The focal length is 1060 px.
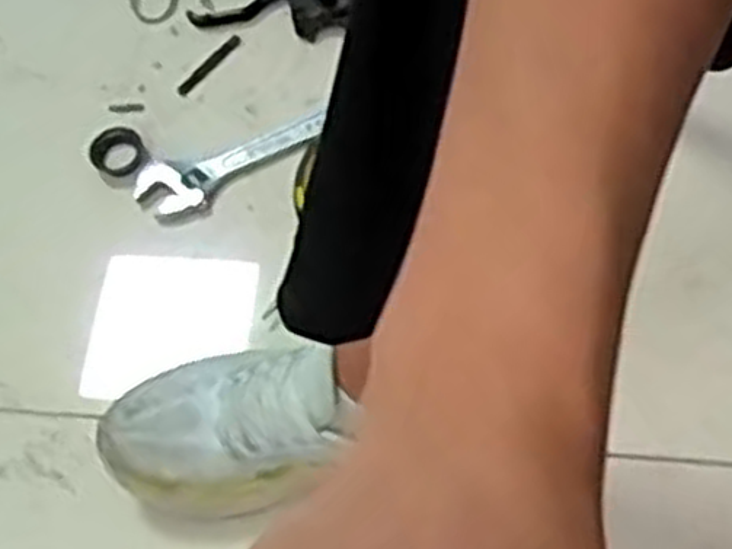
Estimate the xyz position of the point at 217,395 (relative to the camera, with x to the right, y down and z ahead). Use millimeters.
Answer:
(-94, 76, 681)

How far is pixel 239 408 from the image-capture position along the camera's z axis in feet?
2.205

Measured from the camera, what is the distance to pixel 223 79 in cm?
88.5

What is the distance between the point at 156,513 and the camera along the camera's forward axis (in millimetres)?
723

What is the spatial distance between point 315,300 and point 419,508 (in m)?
0.269

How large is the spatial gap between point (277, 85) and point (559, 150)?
67.1cm

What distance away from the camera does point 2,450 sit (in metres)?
0.754

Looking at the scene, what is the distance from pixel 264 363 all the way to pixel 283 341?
0.092 metres

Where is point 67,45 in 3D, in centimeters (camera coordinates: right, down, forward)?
(-25.4, -19.5, 90.2)

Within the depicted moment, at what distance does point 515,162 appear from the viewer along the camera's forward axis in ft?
0.720

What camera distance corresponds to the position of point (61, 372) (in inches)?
30.11

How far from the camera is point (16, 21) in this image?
0.932 m

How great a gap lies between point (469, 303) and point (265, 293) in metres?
0.584

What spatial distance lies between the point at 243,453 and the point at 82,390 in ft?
0.483

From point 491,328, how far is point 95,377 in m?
0.591

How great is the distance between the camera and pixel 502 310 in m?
0.215

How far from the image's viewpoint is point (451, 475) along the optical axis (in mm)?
201

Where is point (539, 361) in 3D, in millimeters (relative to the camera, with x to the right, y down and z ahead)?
(34, 17, 212)
